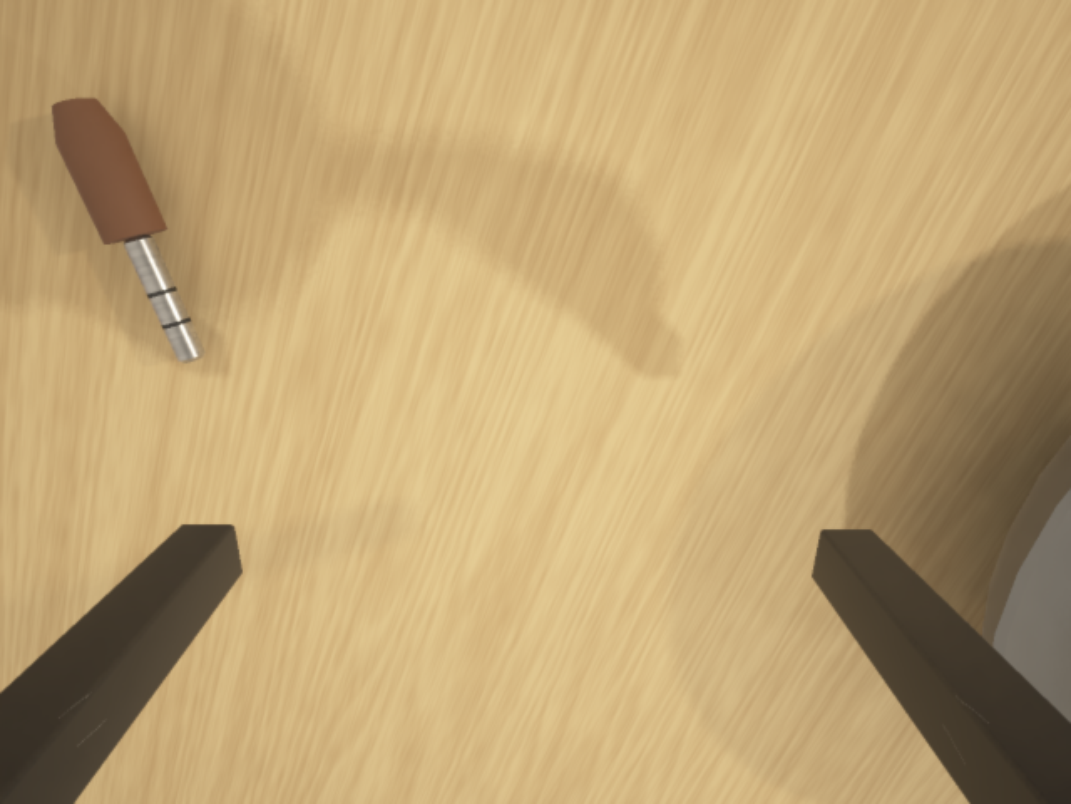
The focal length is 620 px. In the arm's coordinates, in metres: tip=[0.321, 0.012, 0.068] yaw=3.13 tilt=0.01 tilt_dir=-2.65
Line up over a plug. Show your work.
Plug: pixel (122, 208)
Spot straight below the gripper: (528, 426)
Gap right in the picture ≈ -0.088 m
Gap up in the picture ≈ 0.055 m
Picture right, in the arm's axes = (cos(yaw), sin(yaw)) = (cos(3.13), sin(3.13)) = (-1.000, 0.012)
Picture up, in the arm's axes = (-sin(yaw), cos(yaw)) = (-0.012, -1.000)
Move = gap right · picture right + gap up · picture up = -0.088 · (-1.000, 0.012) + 0.055 · (-0.012, -1.000) = (0.087, -0.056) m
Target = tip + move = (0.321, 0.012) + (0.087, -0.056) = (0.408, -0.044) m
Distance to move = √(0.087² + (-0.056)²) = 0.103 m
Lined up before the move (within 0.02 m)? 0.103 ≥ 0.02, so no
